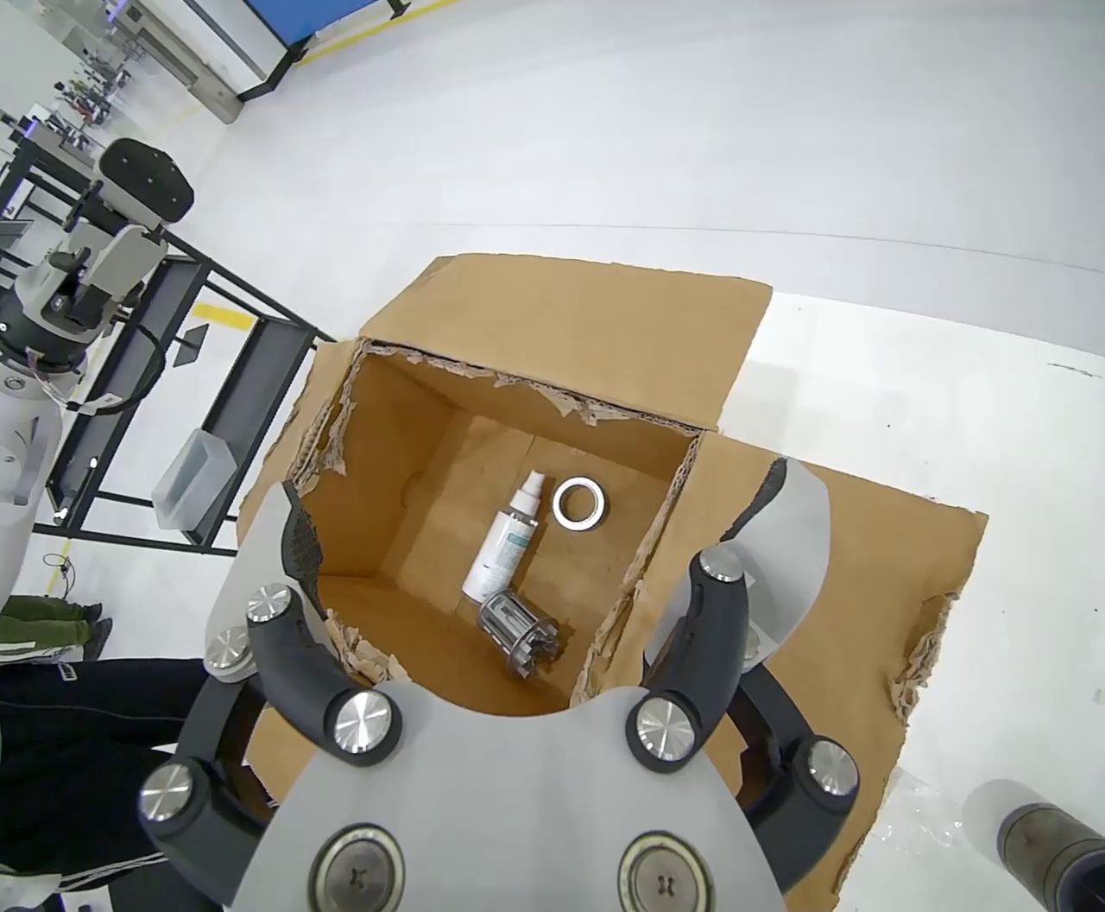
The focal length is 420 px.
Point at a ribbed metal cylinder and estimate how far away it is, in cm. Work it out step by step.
Location: (520, 632)
Endpoints: (498, 593), (544, 662)
Size in the image = √((544 - 498)² + (662 - 593)²) = 83 px
Physical size ≈ 6.9 cm
Distance from the camera = focal length × physical size / size in the image = 420 × 6.9 / 83 = 34.9 cm
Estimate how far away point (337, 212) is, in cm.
210.0
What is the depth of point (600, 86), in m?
1.579
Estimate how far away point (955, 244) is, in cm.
86.6
